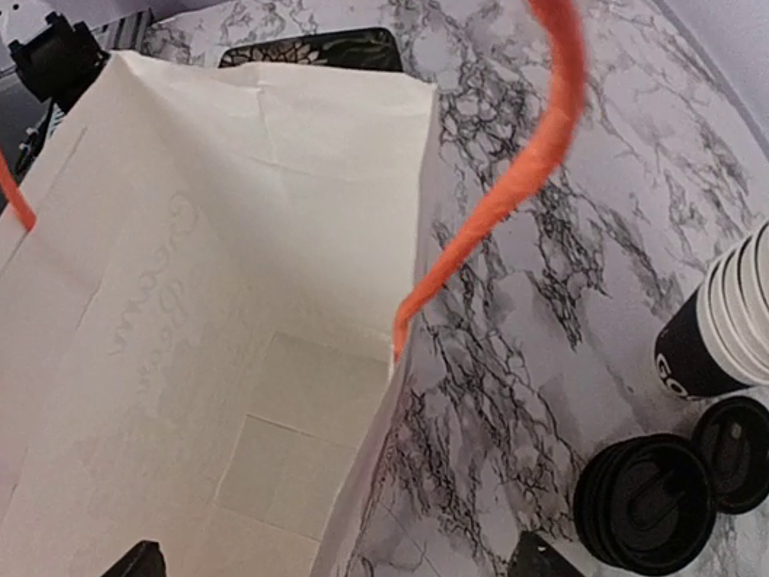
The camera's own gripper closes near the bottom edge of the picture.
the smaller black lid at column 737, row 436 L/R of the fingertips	right
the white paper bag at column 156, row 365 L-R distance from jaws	8.1 centimetres to the left
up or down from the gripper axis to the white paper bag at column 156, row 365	down
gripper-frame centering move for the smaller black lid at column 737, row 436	32.0 centimetres to the right, then 12.8 centimetres down
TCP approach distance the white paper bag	12.8 centimetres
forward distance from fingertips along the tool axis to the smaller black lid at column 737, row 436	16.4 centimetres
